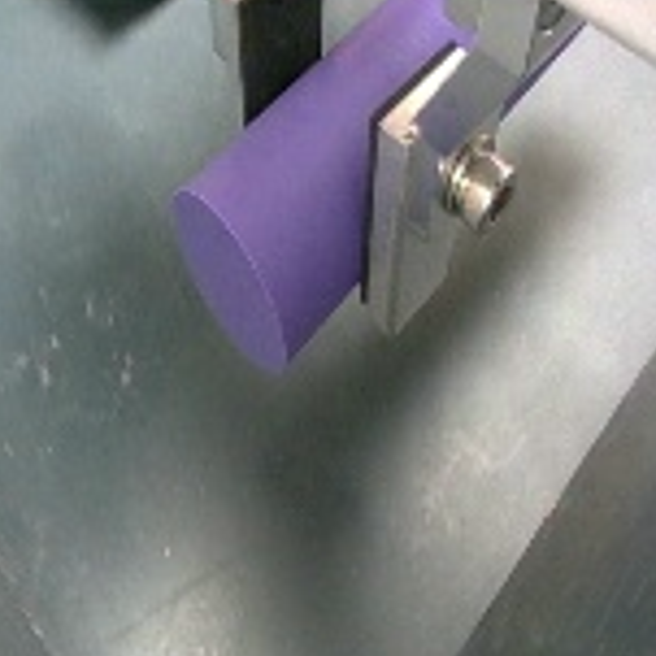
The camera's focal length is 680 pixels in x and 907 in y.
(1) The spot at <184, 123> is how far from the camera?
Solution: About 9.6 inches
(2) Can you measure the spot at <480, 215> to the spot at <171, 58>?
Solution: About 7.2 inches
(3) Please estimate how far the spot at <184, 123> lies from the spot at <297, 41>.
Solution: About 4.5 inches
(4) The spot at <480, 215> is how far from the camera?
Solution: About 4.3 inches
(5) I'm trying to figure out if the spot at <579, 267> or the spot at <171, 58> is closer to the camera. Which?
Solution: The spot at <579, 267>
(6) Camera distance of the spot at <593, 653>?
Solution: About 5.2 inches
